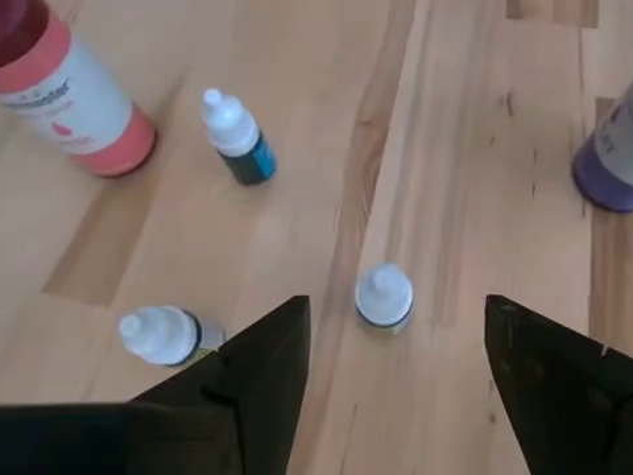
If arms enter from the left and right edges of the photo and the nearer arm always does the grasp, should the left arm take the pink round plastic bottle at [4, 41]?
yes
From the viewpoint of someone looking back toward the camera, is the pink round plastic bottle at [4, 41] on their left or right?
right
